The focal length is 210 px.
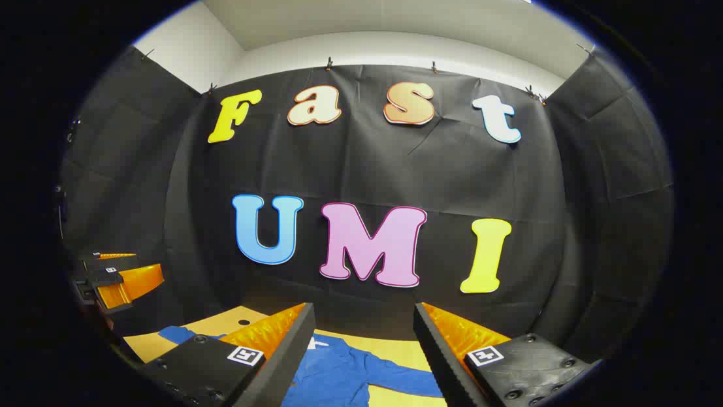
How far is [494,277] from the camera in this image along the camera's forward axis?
0.598m

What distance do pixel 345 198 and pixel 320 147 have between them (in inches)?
9.77

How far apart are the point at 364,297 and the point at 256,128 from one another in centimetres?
89.9

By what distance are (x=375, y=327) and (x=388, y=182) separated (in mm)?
626

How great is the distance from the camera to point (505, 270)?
23.36 inches

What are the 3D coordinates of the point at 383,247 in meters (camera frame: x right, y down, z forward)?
(0.073, 0.165, 0.671)

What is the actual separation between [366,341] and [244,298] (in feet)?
1.956

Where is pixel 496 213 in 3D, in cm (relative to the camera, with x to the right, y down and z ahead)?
(46.9, 3.3, 62.5)

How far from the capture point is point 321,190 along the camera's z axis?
73.8cm

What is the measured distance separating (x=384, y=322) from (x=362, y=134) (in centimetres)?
79.9

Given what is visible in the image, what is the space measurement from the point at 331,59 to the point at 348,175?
2.805ft

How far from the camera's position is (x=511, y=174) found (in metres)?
0.635

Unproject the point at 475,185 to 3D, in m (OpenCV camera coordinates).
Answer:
(0.396, -0.073, 0.650)

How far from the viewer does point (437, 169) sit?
680mm

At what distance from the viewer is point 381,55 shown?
2.920ft

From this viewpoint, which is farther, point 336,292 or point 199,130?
point 199,130

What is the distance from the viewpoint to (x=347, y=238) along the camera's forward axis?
0.697m

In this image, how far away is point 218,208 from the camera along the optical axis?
78.9 centimetres

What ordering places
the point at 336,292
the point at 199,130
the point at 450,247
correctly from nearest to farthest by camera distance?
the point at 450,247
the point at 336,292
the point at 199,130

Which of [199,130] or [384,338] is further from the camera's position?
[199,130]

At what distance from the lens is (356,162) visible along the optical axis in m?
0.722

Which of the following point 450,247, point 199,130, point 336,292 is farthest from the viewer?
point 199,130
